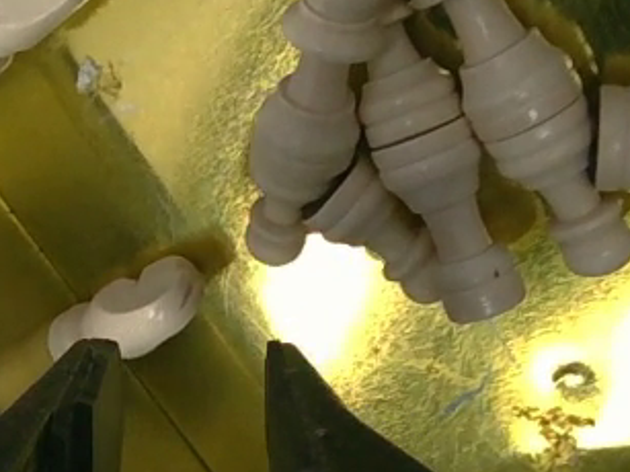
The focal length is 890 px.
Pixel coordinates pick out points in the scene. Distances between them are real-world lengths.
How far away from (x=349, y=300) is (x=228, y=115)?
43 mm

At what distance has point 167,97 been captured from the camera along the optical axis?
17.0 centimetres

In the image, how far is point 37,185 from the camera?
18.8cm

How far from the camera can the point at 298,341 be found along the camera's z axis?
0.184 m

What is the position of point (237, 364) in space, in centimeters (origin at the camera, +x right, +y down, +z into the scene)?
(-1.7, 2.8, 19.2)

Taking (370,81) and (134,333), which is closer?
(370,81)

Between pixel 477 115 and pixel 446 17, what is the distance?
1.7cm

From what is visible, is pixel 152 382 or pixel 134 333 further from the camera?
pixel 152 382

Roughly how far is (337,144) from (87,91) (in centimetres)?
6.0

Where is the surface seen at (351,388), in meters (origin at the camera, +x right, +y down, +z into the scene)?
(0.007, 0.032, 0.185)

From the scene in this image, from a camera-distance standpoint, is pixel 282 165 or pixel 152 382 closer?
pixel 282 165

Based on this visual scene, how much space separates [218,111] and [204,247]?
0.097 ft

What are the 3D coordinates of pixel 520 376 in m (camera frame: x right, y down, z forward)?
(0.038, 0.026, 0.170)

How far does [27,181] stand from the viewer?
0.617 ft

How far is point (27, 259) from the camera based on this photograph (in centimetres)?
19.1

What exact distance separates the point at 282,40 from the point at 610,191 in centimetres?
6.0

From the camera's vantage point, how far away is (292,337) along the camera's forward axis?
0.184m

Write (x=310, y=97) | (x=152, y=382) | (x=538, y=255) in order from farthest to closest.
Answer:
(x=152, y=382)
(x=538, y=255)
(x=310, y=97)

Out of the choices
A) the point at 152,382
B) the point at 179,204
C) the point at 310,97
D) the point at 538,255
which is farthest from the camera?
the point at 152,382

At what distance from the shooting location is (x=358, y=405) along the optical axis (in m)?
0.186

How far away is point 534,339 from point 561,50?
0.177 feet

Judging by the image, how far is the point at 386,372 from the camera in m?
0.180

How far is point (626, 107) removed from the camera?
130 millimetres
